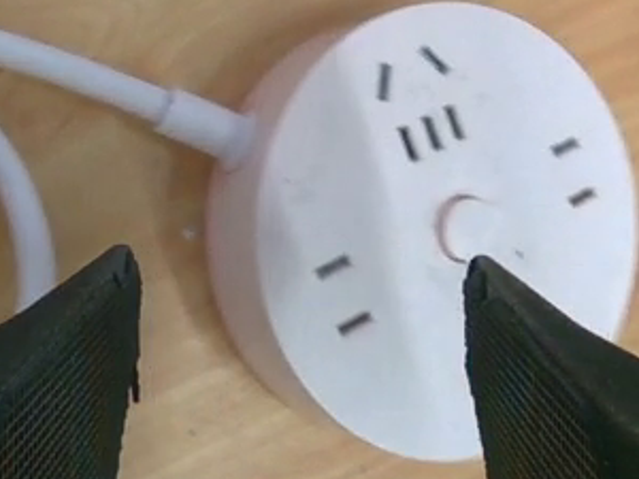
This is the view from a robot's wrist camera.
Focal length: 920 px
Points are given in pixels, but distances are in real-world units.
Input: Measure how far point (145, 245) and point (625, 245) are from each other. Roughly is fine.
Output: approx. 11 centimeters
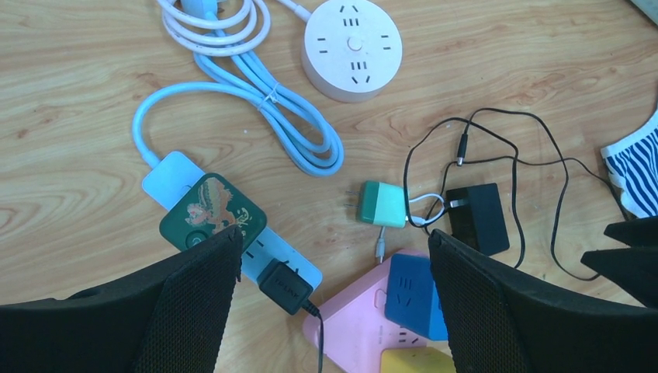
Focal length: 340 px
Input: Measure how far point (510, 114) and point (74, 241) are from each other. Roughly is fine.
Output: approx. 47 centimeters
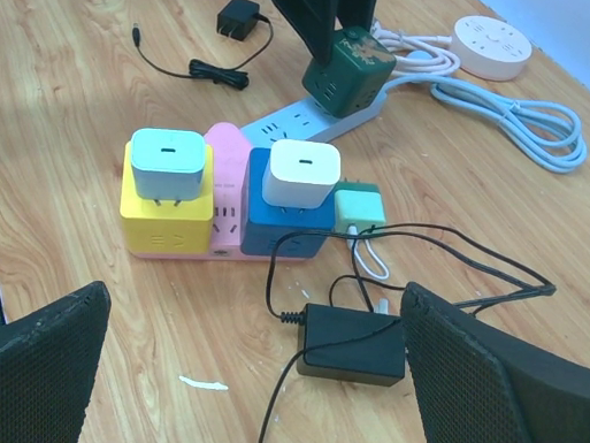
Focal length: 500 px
Input: Measure how far point (248, 326) and point (2, 167) are from each other. Roughly is fine.
Output: approx. 26 centimeters
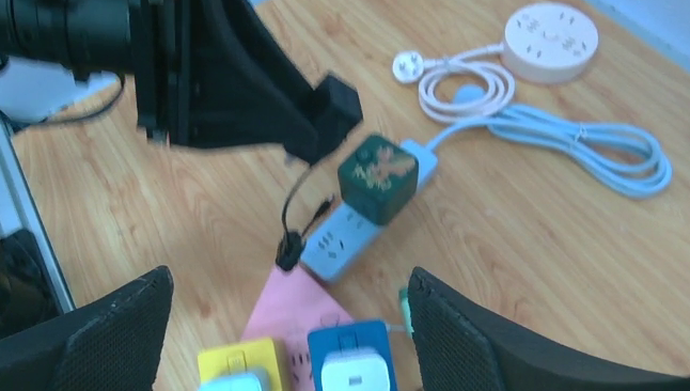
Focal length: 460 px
Input: Measure how far point (128, 6) and point (9, 227) are from each other. Roughly is fine.
Output: approx. 43 centimeters
